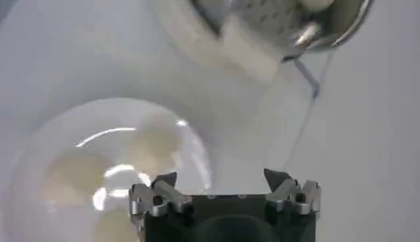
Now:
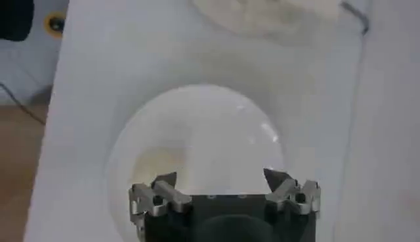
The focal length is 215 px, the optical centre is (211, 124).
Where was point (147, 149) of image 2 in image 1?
[71, 150]
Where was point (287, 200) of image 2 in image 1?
on the gripper
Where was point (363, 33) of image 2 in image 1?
[313, 97]
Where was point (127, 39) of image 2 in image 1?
[84, 36]
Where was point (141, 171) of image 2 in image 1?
[57, 171]
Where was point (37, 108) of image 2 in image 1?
out of view
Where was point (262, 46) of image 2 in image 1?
[219, 81]
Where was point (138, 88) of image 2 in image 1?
[80, 86]
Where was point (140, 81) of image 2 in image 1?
[85, 80]
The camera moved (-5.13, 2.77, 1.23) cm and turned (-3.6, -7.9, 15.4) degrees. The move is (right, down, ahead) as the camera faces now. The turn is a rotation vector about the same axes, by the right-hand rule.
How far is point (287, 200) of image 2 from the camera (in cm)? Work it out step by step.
Same point in image 1: it moves with the camera, so can't triangulate
Depth ≈ 13.2 cm
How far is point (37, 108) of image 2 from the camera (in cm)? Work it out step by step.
Same point in image 1: out of view, so can't triangulate
Depth ≈ 80.3 cm
